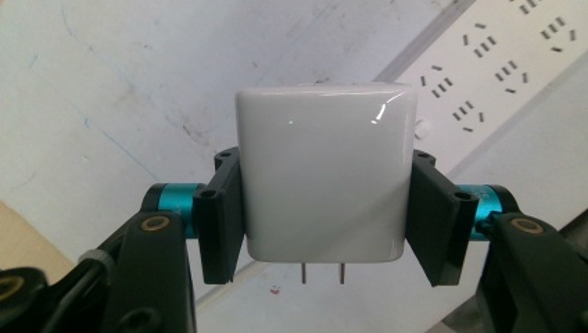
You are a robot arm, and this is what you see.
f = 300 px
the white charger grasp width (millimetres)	50
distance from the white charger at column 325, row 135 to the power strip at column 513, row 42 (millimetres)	225
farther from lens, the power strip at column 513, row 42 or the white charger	power strip
